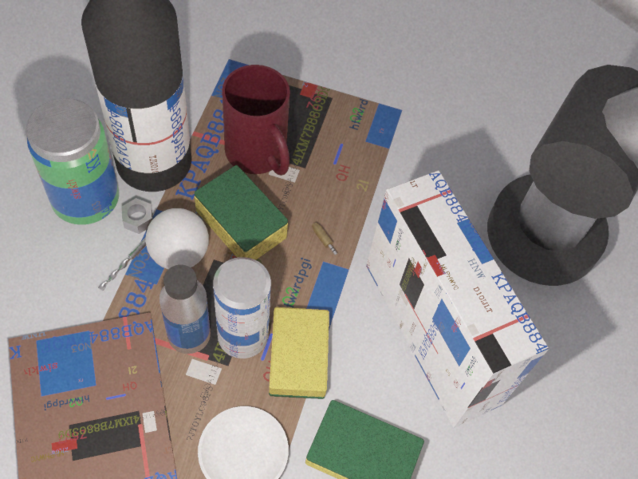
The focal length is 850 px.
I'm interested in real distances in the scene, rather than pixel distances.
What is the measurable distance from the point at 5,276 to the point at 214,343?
0.238 meters

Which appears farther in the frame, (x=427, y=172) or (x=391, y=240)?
(x=427, y=172)

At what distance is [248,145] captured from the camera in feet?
3.110

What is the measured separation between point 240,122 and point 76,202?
194 mm

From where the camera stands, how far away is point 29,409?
2.729 feet

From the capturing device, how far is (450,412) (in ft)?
2.815

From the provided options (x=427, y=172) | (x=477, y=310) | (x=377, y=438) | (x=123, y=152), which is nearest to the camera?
(x=477, y=310)

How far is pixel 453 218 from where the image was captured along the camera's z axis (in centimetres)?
79.7

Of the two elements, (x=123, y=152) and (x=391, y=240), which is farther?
(x=123, y=152)

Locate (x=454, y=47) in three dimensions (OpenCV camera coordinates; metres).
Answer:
(0.178, -0.251, 1.115)

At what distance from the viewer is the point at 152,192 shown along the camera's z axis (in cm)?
97.6

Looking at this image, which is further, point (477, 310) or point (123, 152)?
point (123, 152)

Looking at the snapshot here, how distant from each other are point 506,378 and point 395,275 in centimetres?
16.2

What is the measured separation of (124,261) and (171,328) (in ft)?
0.421

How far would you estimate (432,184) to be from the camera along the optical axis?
81.4 centimetres

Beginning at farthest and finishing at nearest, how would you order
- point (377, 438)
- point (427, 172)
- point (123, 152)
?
point (427, 172), point (123, 152), point (377, 438)

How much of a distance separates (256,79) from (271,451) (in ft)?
1.333

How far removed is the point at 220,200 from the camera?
0.930 metres

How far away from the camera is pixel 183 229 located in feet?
2.892

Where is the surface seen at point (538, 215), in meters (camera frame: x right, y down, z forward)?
(0.233, -0.026, 0.903)

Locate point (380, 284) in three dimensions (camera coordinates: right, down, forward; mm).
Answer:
(66, 49, 926)

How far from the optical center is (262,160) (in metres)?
0.975

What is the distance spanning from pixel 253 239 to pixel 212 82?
0.253 metres
